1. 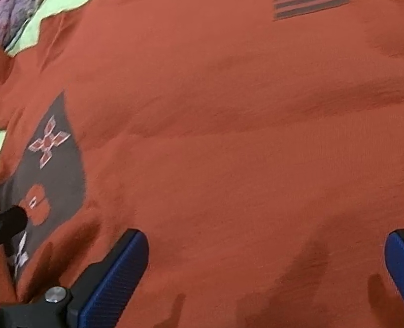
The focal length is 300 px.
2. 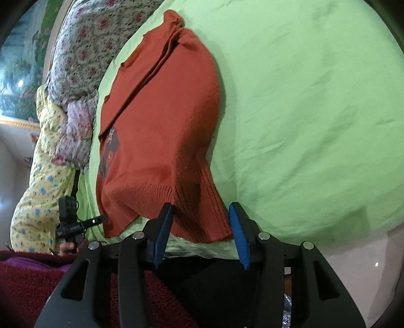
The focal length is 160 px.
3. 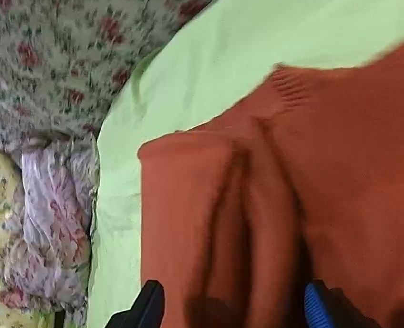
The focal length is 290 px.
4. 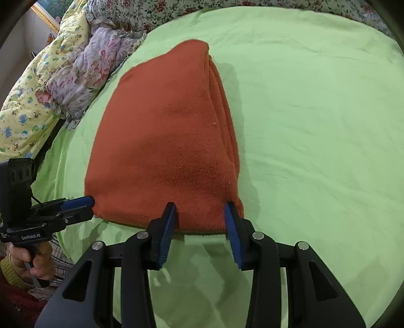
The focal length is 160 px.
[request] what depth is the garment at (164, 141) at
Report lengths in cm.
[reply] approx. 13.8 centimetres
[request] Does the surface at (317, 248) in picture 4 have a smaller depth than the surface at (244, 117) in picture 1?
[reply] yes
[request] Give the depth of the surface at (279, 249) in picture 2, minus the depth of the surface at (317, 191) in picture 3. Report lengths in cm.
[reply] -8.6 centimetres
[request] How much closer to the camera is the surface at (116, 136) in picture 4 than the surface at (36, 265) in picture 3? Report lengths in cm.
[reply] 37.1 centimetres
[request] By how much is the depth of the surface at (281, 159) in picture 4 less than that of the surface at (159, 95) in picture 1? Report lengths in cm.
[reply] 9.1 centimetres
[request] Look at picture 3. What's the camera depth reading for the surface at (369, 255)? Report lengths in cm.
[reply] approx. 11.1 centimetres
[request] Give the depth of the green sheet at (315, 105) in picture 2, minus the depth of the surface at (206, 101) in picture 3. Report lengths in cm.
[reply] -17.4 centimetres
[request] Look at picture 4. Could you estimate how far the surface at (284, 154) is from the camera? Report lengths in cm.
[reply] approx. 13.3 centimetres
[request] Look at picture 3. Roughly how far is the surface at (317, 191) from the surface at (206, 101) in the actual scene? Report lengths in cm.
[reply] approx. 13.8 centimetres
